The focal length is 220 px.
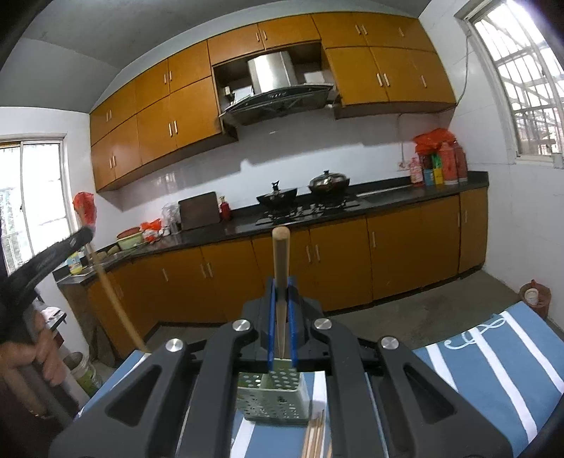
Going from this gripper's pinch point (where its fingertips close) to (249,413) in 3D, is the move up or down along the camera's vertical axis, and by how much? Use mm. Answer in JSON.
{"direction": "down", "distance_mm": 303}

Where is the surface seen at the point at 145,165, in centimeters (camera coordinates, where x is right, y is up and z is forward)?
(-123.1, 58.3, 163.5)

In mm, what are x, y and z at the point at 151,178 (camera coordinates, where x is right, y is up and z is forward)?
(-1409, 553, 2004)

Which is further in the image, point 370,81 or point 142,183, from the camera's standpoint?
point 142,183

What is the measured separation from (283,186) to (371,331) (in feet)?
4.475

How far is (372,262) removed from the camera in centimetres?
138.1

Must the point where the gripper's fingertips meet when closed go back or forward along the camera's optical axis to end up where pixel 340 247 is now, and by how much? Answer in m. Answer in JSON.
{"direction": "forward", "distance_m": 1.246}

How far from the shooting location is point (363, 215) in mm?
1312

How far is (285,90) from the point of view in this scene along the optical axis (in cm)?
126.1

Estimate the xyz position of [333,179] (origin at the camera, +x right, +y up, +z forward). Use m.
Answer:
(0.374, 0.357, 1.471)

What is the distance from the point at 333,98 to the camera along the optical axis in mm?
1480

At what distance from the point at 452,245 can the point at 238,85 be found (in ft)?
7.578

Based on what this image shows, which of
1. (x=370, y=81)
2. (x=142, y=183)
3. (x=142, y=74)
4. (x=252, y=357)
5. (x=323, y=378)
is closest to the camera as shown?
(x=252, y=357)

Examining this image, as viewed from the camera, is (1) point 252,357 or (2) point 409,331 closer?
(1) point 252,357

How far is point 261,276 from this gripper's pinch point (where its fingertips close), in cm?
138.3

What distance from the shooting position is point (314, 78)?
162.5 centimetres

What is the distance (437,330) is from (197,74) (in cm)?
256.8

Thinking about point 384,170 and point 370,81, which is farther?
point 384,170

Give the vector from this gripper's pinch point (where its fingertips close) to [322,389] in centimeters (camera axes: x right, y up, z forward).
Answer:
(8.5, -29.1, 22.1)

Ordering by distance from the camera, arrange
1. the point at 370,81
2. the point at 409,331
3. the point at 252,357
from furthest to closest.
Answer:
the point at 370,81
the point at 409,331
the point at 252,357

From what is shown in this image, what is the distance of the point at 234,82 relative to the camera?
168.0 cm

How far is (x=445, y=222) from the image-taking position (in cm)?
124.8

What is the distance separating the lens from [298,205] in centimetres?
169.0

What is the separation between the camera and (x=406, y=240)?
131.6 centimetres

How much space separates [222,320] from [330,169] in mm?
1571

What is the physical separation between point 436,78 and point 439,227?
1316 mm

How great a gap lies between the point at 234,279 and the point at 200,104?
138.0 centimetres
